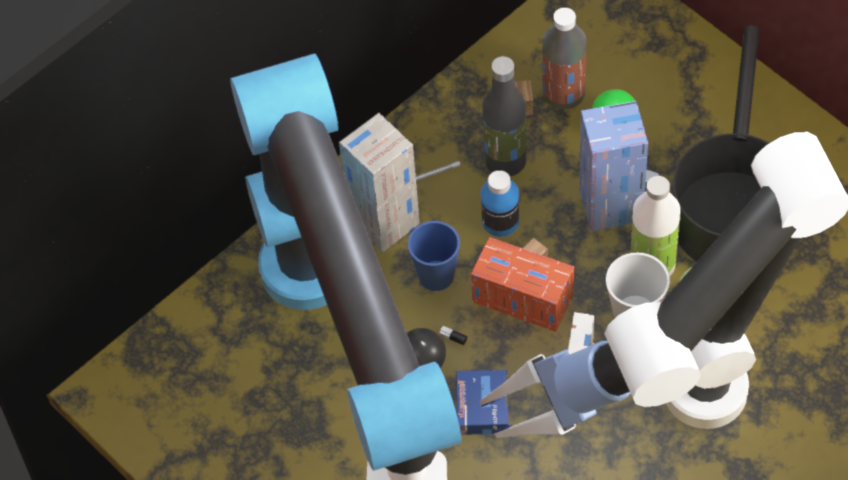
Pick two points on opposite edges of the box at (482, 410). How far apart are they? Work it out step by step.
Physical size ≈ 8.7 cm
Edge pixels: (481, 370), (483, 433)
Apparent size = √((483 − 481)² + (433 − 370)²) = 63 px
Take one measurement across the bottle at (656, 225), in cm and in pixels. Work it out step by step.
Physical size ≈ 6.3 cm
Edge pixels: (632, 223), (678, 227)
Apparent size = √((678 − 632)² + (227 − 223)²) = 46 px
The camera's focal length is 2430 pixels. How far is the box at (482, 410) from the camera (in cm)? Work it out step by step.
Depth = focal length × physical size / apparent size = 2430 × 8.7 / 63 = 335.6 cm
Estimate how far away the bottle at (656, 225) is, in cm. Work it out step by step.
Depth = focal length × physical size / apparent size = 2430 × 6.3 / 46 = 332.8 cm
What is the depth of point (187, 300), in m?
3.370
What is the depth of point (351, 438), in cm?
324.8
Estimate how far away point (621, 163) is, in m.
3.263
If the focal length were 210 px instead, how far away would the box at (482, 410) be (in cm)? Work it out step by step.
Depth = focal length × physical size / apparent size = 210 × 8.7 / 63 = 29.0 cm
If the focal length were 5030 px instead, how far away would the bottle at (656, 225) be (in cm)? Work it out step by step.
Depth = focal length × physical size / apparent size = 5030 × 6.3 / 46 = 688.9 cm
